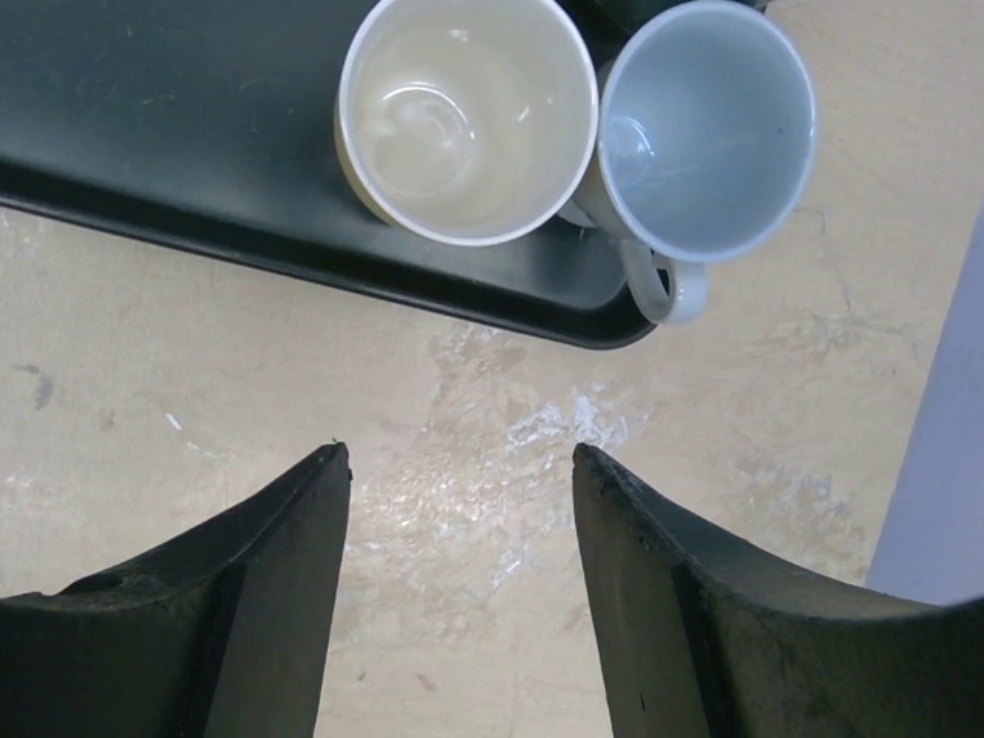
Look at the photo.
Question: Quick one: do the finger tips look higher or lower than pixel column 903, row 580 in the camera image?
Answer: higher

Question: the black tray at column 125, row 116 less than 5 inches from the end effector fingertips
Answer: no

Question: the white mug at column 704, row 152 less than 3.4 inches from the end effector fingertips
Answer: no

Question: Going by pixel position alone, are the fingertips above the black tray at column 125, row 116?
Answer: no

